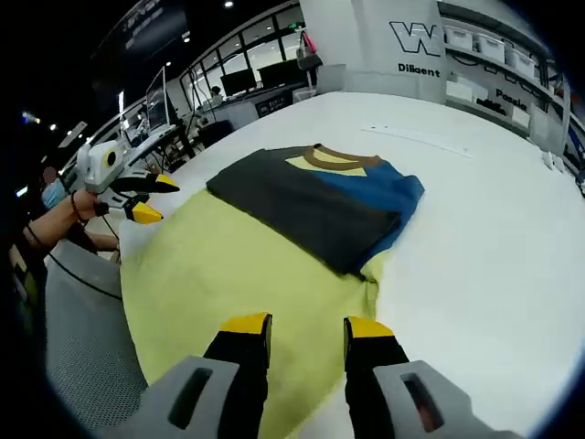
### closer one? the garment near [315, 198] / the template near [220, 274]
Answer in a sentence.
Comparing the garment near [315, 198] with the template near [220, 274], the nearer to the camera is the template.

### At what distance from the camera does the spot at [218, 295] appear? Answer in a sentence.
The range from the camera to the spot at [218, 295] is 17.3 cm.

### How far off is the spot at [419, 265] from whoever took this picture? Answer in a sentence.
Along the camera's viewing axis, the spot at [419, 265] is 15.6 cm out.

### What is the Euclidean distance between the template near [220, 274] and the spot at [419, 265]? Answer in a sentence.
The actual distance between the template near [220, 274] and the spot at [419, 265] is close to 20.1 cm.

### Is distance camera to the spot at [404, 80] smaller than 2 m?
Yep.

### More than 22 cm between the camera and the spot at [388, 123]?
Yep.

